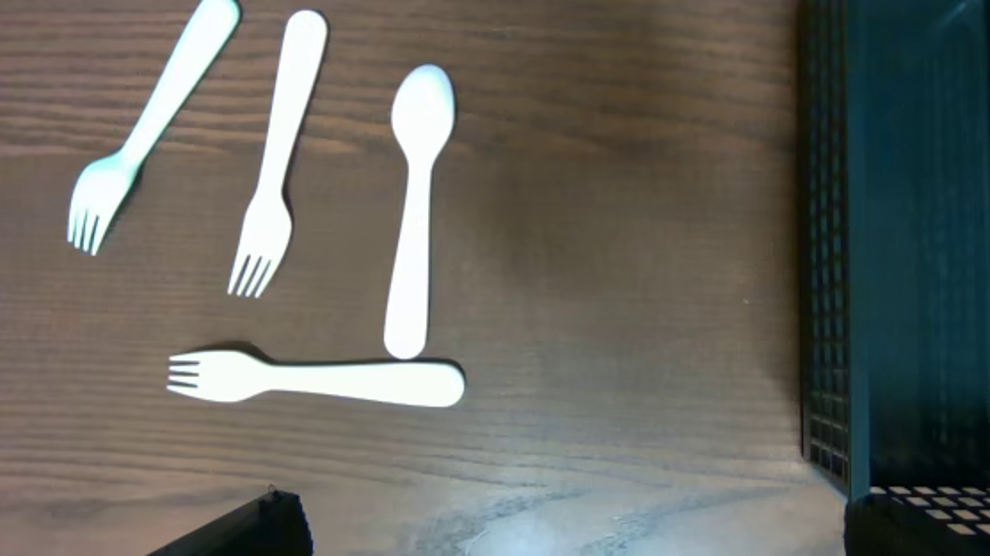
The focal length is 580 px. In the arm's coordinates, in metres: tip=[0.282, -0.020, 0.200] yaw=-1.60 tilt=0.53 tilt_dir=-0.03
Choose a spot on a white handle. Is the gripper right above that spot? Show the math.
White handle: at (395, 382)
Going straight down, the gripper lands at: (563, 415)
Error right in the picture ~ -0.090 m
Error up in the picture ~ 0.016 m
Picture right, in the arm's axes = (cos(yaw), sin(yaw)) = (cos(-1.60), sin(-1.60)) = (-0.029, -1.000)
Picture up, in the arm's axes = (-sin(yaw), cos(yaw)) = (1.000, -0.029)
Move = error right * picture right + error up * picture up = -0.090 * (-0.029, -1.000) + 0.016 * (1.000, -0.029) = (0.019, 0.090) m
Goal = tip + move = (0.282, -0.020) + (0.019, 0.090) = (0.301, 0.070) m
Length of the move = sqrt(0.019**2 + 0.090**2) = 0.092 m
Lined up (within 0.02 m)? 0.092 >= 0.02, so no
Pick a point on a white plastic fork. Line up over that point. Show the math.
White plastic fork: at (217, 375)
Going straight down, the gripper lands at: (563, 415)
Error right in the picture ~ -0.185 m
Error up in the picture ~ 0.019 m
Picture right, in the arm's axes = (cos(yaw), sin(yaw)) = (cos(-1.60), sin(-1.60)) = (-0.029, -1.000)
Picture up, in the arm's axes = (-sin(yaw), cos(yaw)) = (1.000, -0.029)
Move = error right * picture right + error up * picture up = -0.185 * (-0.029, -1.000) + 0.019 * (1.000, -0.029) = (0.024, 0.184) m
Goal = tip + move = (0.282, -0.020) + (0.024, 0.184) = (0.306, 0.164) m
Length of the move = sqrt(0.024**2 + 0.184**2) = 0.186 m
Lined up before moving (within 0.02 m)? 0.186 >= 0.02, so no
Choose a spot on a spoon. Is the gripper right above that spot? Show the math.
Spoon: at (423, 114)
Going straight down, the gripper lands at: (563, 415)
Error right in the picture ~ -0.078 m
Error up in the picture ~ 0.162 m
Picture right, in the arm's axes = (cos(yaw), sin(yaw)) = (cos(-1.60), sin(-1.60)) = (-0.029, -1.000)
Picture up, in the arm's axes = (-sin(yaw), cos(yaw)) = (1.000, -0.029)
Move = error right * picture right + error up * picture up = -0.078 * (-0.029, -1.000) + 0.162 * (1.000, -0.029) = (0.164, 0.073) m
Goal = tip + move = (0.282, -0.020) + (0.164, 0.073) = (0.446, 0.053) m
Length of the move = sqrt(0.164**2 + 0.073**2) = 0.180 m
Lined up (within 0.02 m)? 0.180 >= 0.02, so no
